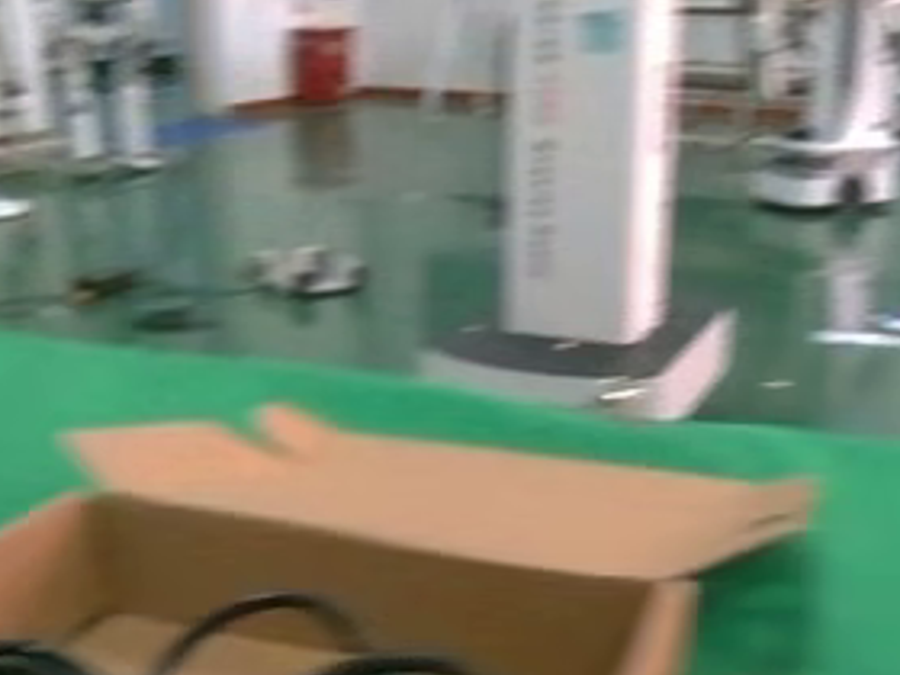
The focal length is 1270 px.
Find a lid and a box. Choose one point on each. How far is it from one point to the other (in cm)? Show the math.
Lid: pixel (461, 499), depth ~ 59.5 cm
Box: pixel (531, 570), depth ~ 45.9 cm
Offset in the image plane ~ 4.2 cm
Depth offset = 59.5 - 45.9 = 13.6 cm
Total distance = sqrt(offset in the image plane**2 + depth offset**2) = sqrt(4.2**2 + 13.6**2) = 14.2 cm
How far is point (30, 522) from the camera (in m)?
0.478
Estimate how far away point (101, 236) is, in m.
4.901
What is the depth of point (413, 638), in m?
0.485
